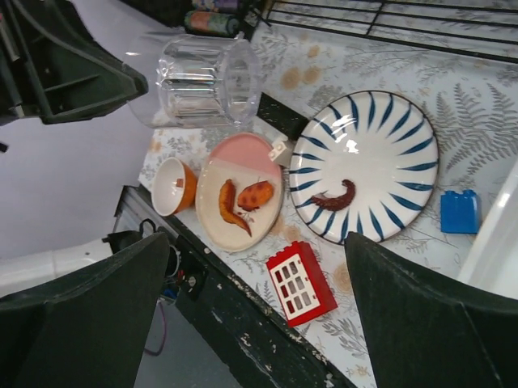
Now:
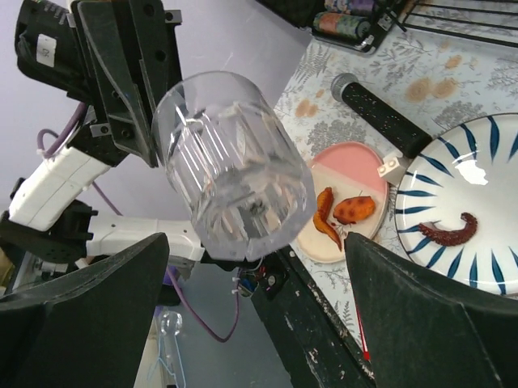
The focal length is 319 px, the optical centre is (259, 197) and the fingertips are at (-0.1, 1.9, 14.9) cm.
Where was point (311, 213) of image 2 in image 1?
[217, 207]
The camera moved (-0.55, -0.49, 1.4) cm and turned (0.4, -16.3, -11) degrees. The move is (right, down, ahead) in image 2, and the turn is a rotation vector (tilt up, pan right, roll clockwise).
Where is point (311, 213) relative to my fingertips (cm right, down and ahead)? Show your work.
Same point in image 1: (217, 207)
Lens distortion: too large to triangulate
Depth: about 16.7 cm
Right of the camera = (x - centre x) * depth / focal length = (311 - 259) * 16.7 / 319 = 2.7 cm
Down from the camera = (y - centre y) * depth / focal length = (213 - 197) * 16.7 / 319 = 0.8 cm
From the fingertips = (right, down, depth) - fingertips = (2.7, 0.8, 16.7) - (-0.1, 1.9, 14.9) = (2.8, -1.1, 1.8) cm
Between the fingers? no
